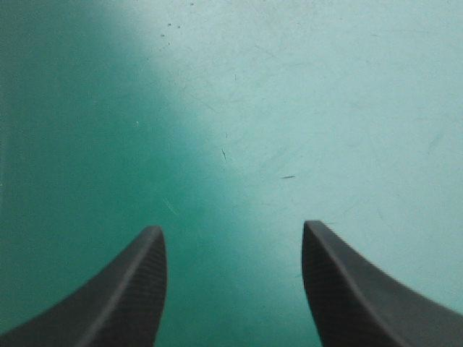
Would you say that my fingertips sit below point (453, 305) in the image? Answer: no
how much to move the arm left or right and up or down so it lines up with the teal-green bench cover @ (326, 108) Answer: 7.0 cm right, 1.3 cm up
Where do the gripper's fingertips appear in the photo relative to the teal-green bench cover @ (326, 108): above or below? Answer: below
